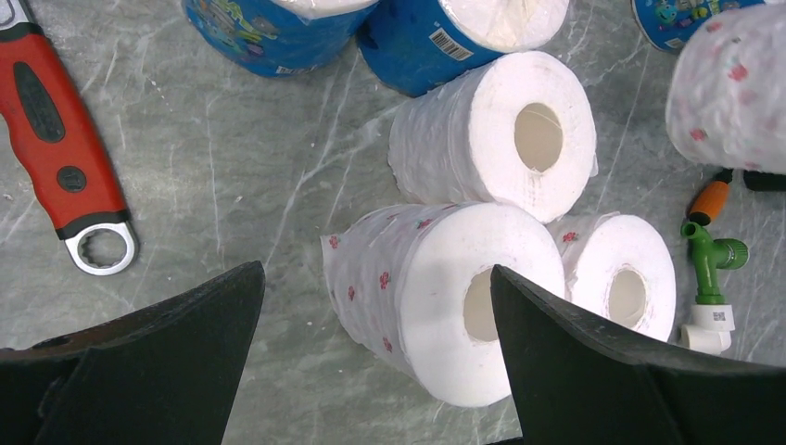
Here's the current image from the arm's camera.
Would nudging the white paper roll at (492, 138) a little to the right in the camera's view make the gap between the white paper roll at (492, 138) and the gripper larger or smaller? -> larger
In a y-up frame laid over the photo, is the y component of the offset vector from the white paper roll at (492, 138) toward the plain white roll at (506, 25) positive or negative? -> positive
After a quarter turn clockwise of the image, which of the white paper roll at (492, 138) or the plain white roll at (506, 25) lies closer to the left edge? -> the white paper roll
